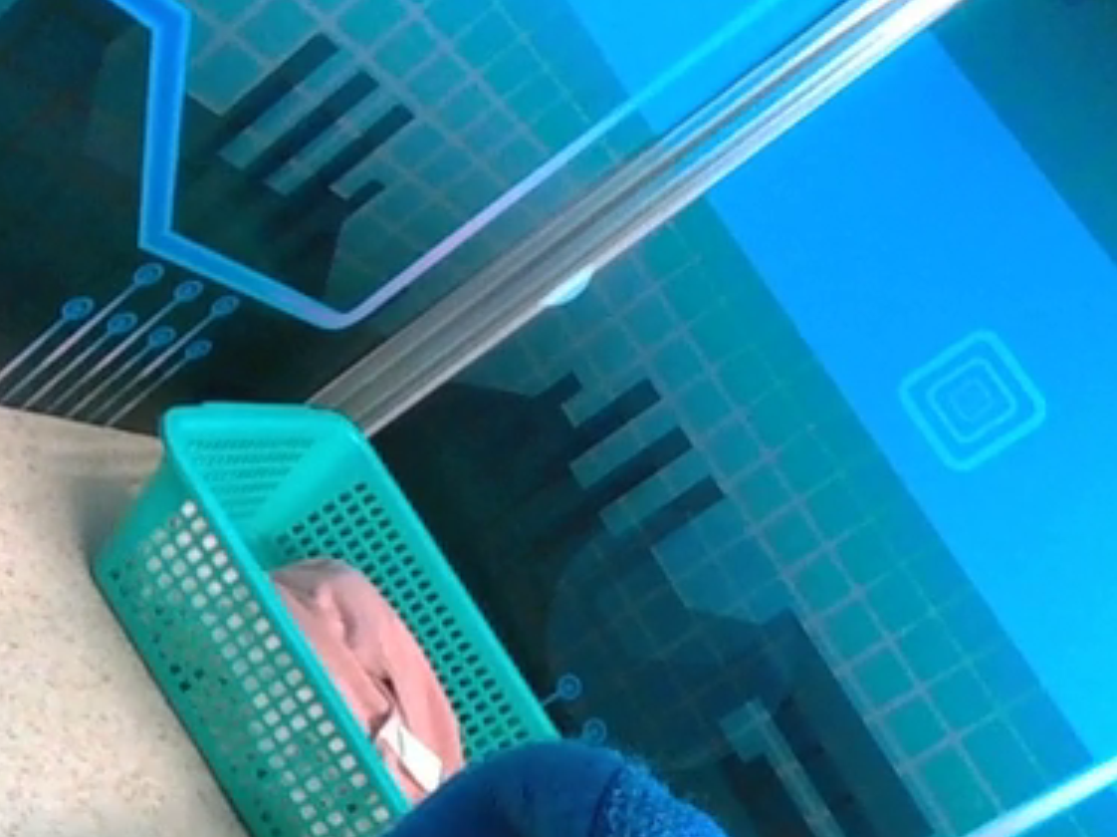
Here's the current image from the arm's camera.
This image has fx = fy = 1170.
toward the basket @ (258, 488), the camera-relative depth direction for the blue cloth @ (598, 817): farther
The horizontal direction the basket @ (258, 488) must move in the image to reach the printed graphic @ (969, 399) is right.
To place the blue cloth @ (598, 817) at the basket @ (258, 488), the robot would have to move it horizontally to the left in the image.
the depth move for the printed graphic to reach the blue cloth @ (598, 817), relative to the camera, is closer
